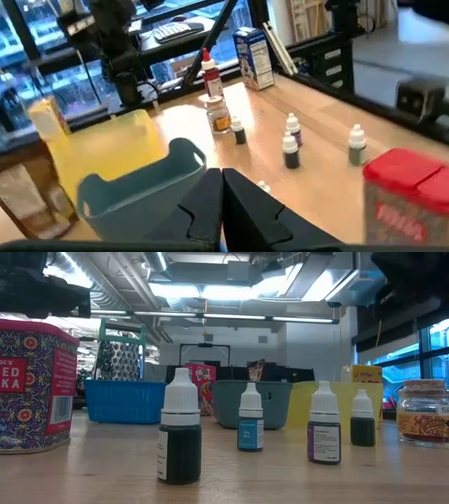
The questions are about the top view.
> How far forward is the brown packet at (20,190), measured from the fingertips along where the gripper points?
It's 8.5 inches.
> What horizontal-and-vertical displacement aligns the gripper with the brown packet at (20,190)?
Correction is 8.5 inches to the left and 5.4 inches down.
